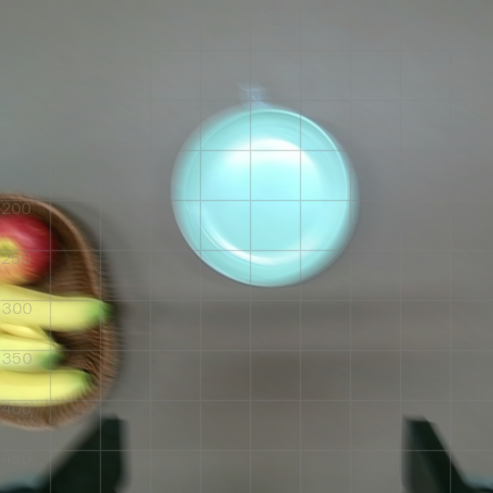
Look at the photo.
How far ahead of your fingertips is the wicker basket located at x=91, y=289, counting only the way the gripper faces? 15.2 inches
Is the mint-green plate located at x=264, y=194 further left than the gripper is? yes
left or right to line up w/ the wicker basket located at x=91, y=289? left
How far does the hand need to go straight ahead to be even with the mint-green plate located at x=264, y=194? 15.6 inches
